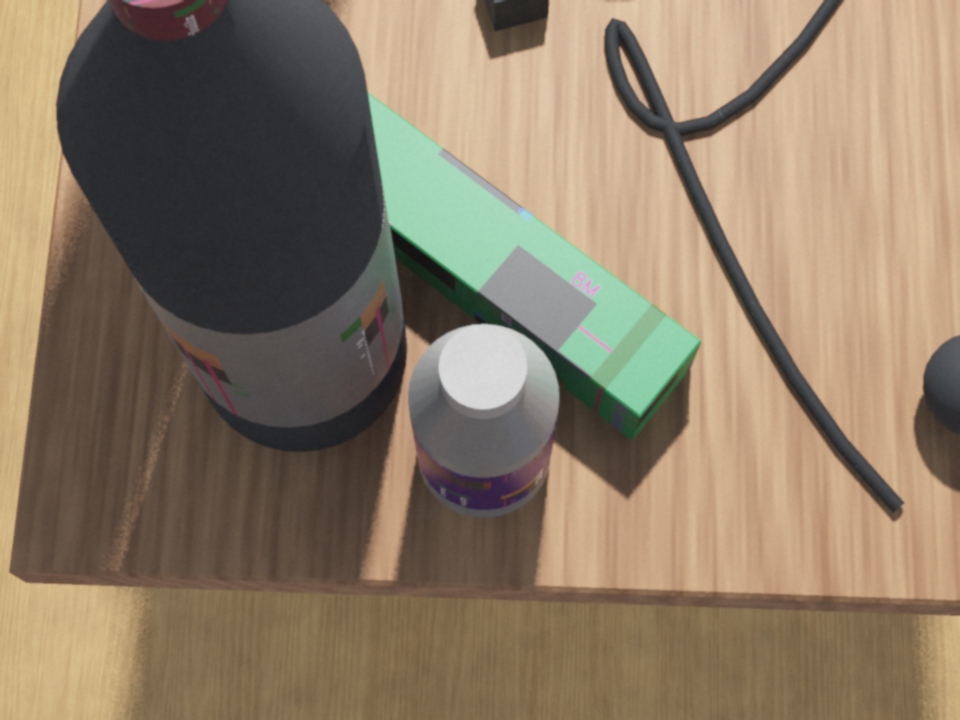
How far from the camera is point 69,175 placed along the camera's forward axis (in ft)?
2.31

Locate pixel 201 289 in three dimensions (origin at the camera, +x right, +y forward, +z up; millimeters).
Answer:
(-82, 479, 21)

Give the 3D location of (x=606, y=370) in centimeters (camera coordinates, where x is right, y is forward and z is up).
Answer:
(5.0, 63.6, -0.4)

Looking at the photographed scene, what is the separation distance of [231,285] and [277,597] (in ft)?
3.64

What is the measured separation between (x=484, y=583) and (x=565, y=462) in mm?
60

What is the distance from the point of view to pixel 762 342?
2.228ft

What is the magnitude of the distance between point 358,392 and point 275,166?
197 millimetres

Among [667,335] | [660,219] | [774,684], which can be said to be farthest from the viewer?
[774,684]

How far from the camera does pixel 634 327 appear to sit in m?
0.64

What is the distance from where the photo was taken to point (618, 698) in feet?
4.98

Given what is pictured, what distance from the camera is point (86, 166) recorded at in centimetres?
44.3

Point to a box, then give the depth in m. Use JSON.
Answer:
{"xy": [527, 279], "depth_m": 0.648}

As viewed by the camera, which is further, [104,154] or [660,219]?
[660,219]

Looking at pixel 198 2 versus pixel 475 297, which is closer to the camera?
pixel 198 2

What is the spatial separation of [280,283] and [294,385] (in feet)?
0.33

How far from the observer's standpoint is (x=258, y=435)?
65.0 cm

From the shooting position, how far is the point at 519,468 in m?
0.59

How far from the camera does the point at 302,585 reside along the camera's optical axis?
2.161ft
